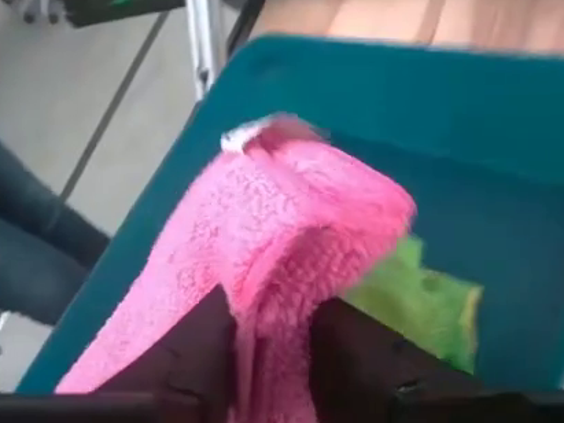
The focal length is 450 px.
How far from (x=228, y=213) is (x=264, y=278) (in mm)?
24

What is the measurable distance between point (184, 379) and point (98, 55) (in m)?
2.42

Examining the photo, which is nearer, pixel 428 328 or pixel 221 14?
pixel 428 328

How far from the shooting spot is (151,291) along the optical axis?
4.33 inches

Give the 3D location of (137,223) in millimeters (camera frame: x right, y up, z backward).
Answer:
(-71, -6, -214)

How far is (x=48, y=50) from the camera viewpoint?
2460 millimetres

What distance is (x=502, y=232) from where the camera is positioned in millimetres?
209

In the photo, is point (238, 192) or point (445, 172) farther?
point (445, 172)

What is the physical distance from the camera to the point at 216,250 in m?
0.10

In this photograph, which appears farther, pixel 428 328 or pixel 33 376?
pixel 33 376

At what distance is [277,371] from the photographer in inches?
3.47

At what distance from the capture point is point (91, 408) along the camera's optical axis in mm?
33

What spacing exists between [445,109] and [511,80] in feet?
0.11

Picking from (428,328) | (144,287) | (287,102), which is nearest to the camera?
(144,287)

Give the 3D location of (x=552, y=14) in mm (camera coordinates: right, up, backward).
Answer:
(138, 102, -253)

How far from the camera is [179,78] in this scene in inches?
70.91

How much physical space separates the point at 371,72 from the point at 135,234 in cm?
13.6

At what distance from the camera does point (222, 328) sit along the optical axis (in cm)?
7.9

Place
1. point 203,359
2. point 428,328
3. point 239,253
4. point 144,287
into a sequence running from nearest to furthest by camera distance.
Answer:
1. point 203,359
2. point 239,253
3. point 144,287
4. point 428,328

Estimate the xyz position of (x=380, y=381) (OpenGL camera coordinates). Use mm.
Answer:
(14, -24, -66)

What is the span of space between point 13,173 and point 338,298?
98.5 cm

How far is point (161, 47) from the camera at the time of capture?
1.98 m

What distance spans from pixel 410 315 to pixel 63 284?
0.96 m
